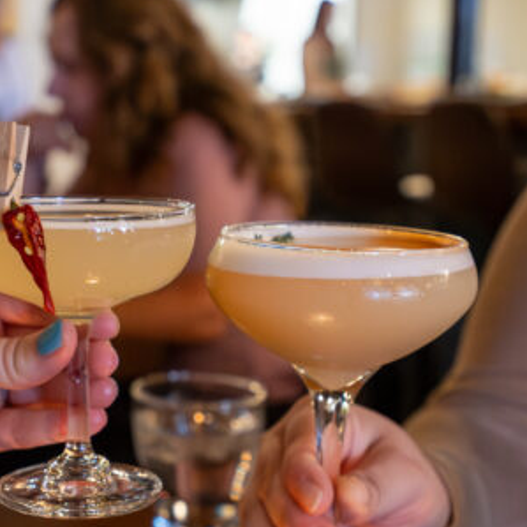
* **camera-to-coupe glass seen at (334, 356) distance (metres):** 0.64
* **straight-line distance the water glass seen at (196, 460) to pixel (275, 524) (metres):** 0.11
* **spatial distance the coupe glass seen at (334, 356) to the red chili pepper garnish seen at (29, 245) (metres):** 0.13
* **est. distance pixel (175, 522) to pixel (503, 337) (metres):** 0.19
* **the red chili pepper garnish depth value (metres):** 0.59
